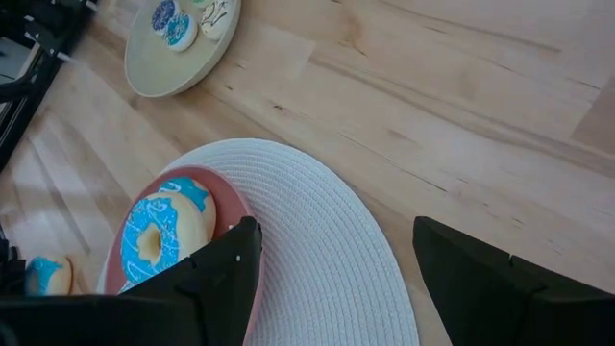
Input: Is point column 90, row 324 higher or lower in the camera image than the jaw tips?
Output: Point column 90, row 324 is lower in the camera image.
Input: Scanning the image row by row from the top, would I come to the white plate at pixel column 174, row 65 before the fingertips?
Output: Yes.
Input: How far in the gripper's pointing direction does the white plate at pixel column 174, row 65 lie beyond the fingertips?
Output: Something like 0.326 m.
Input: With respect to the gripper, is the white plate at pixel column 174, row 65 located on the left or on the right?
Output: It's left for the white plate at pixel column 174, row 65.
